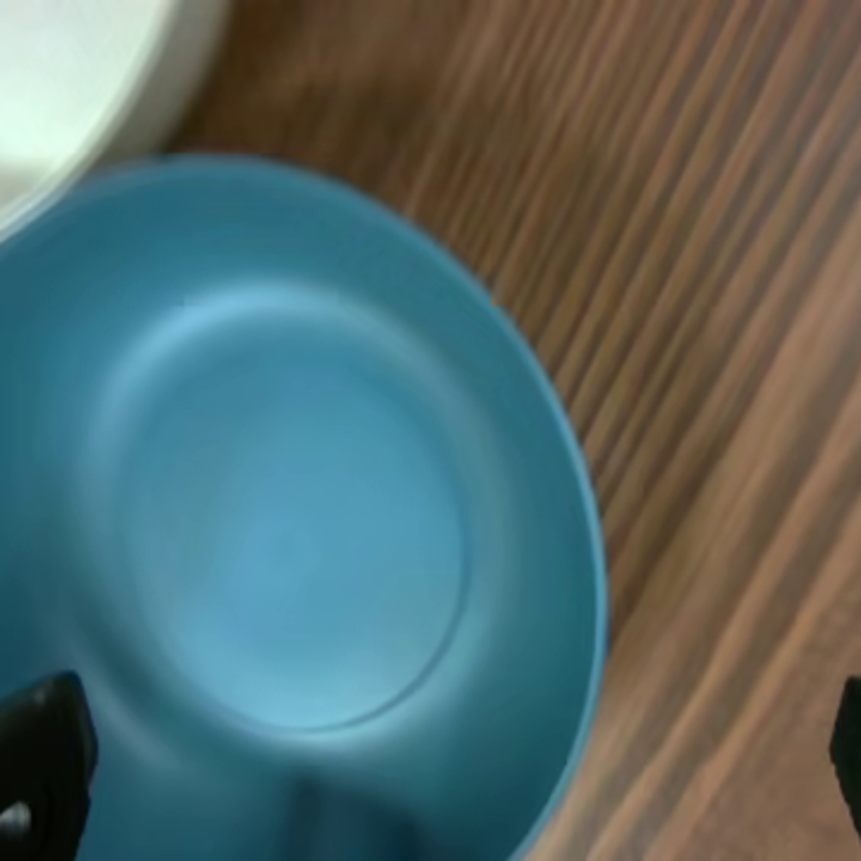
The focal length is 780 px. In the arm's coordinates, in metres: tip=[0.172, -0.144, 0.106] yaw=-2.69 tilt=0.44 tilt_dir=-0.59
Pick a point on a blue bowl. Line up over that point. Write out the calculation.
Blue bowl: at (237, 489)
Spot straight below the gripper: (578, 549)
Error right in the picture ≈ -0.106 m
Error up in the picture ≈ 0.008 m
Picture right, in the arm's axes = (cos(yaw), sin(yaw)) = (cos(-2.69), sin(-2.69)) = (-0.900, -0.436)
Picture up, in the arm's axes = (-sin(yaw), cos(yaw)) = (0.436, -0.900)
Move = error right × picture right + error up × picture up = -0.106 × (-0.900, -0.436) + 0.008 × (0.436, -0.900) = (0.099, 0.039) m
Target = tip + move = (0.172, -0.144) + (0.099, 0.039) = (0.271, -0.105) m
Length of the move = √(0.099² + 0.039²) = 0.106 m
Already lined up (within 0.02 m)? 0.106 ≥ 0.02, so no
